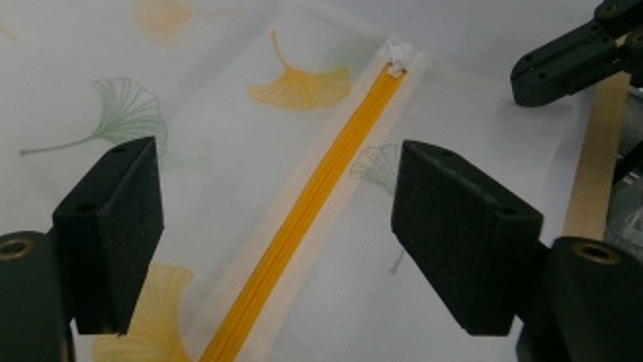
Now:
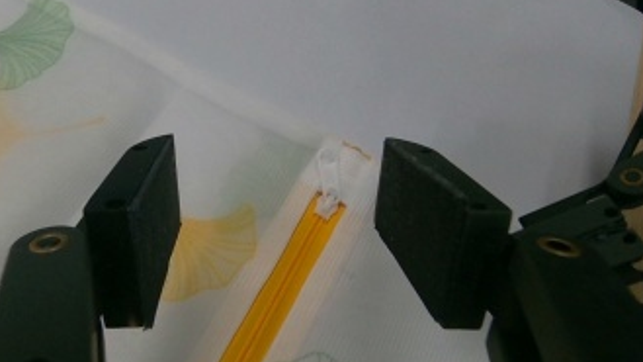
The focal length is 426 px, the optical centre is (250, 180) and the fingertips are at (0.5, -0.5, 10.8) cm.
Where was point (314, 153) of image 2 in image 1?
[385, 42]
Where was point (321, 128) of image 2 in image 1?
[387, 32]
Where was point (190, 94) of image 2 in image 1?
[296, 6]
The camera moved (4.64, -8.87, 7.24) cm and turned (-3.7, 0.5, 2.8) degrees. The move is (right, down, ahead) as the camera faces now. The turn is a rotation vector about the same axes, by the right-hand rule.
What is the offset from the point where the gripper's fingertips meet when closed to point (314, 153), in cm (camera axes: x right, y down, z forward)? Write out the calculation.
In image 1: (385, 42)
Lens distortion: small
Corrected for the turn = (385, 42) rotated by (3.7, -0.5, -2.8) degrees = (376, 5)
Parallax in y = 5 − 153 = -148 px
Pixels from centre = 5 − 180 = -175 px
Depth = (focal length × move down − pixels from centre × move ahead) / parallax = (426 × (-8.87) − (-175) × 7.24) / (-148) = (-3778.62 − (-1267)) / (-148) = -2511.62 / (-148) = 17.0 cm
Right of the camera = (x − centre x) × depth / focal length = (314 − 250) × 17.0 / 426 = 2.6 cm
Down from the camera = (y − centre y) × depth / focal length = (153 − 180) × 17.0 / 426 = -1.1 cm
From the fingertips = (right, down, depth) − fingertips = (2.6, -1.1, 17.0) − (0.5, -0.5, 10.8) = (2.1, -0.6, 6.2) cm
Between the fingers? no
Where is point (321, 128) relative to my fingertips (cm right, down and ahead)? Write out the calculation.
In image 1: (387, 32)
Lens distortion: small
Corrected for the turn = (387, 32) rotated by (3.7, -0.5, -2.8) degrees = (378, -6)
Parallax in y = -6 − 128 = -134 px
Pixels from centre = -6 − 180 = -186 px
Depth = (focal length × move down − pixels from centre × move ahead) / parallax = (426 × (-8.87) − (-186) × 7.24) / (-134) = (-3778.62 − (-1346.64)) / (-134) = -2431.98 / (-134) = 18.1 cm
Right of the camera = (x − centre x) × depth / focal length = (321 − 250) × 18.1 / 426 = 3.0 cm
Down from the camera = (y − centre y) × depth / focal length = (128 − 180) × 18.1 / 426 = -2.2 cm
From the fingertips = (right, down, depth) − fingertips = (3.0, -2.2, 18.1) − (0.5, -0.5, 10.8) = (2.5, -1.7, 7.3) cm
Between the fingers? no
